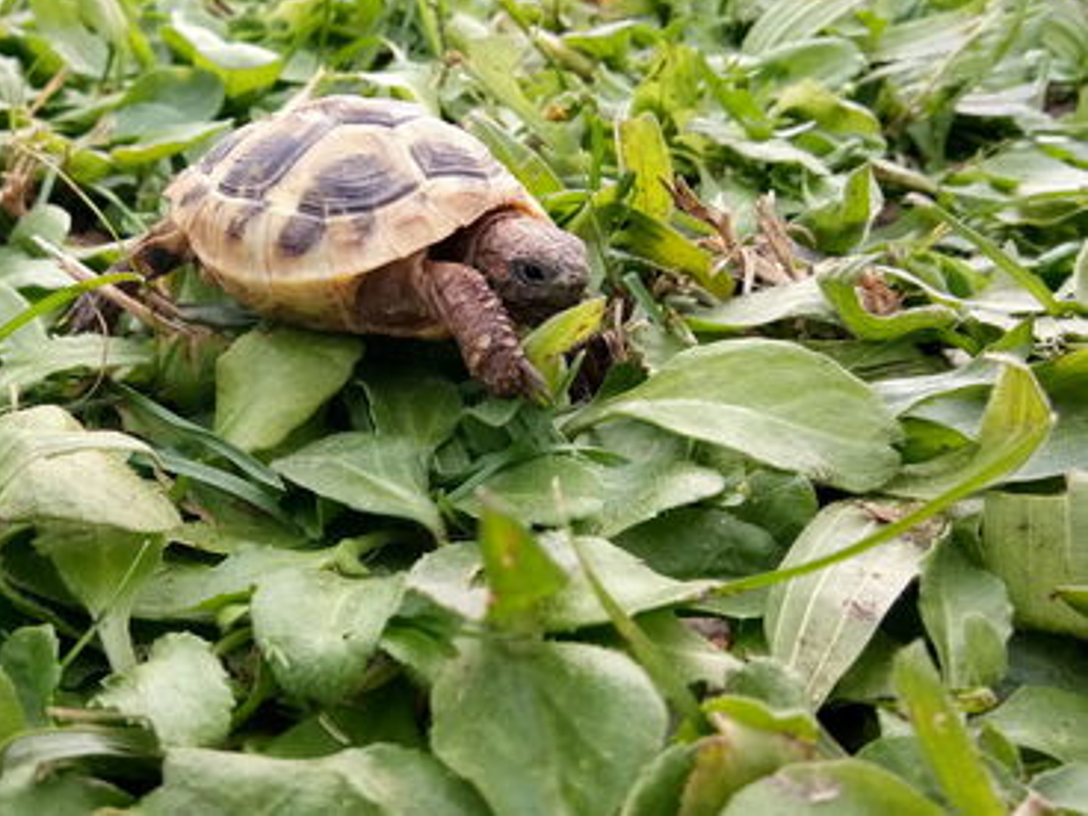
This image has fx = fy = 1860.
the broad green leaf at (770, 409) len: 4.5 cm
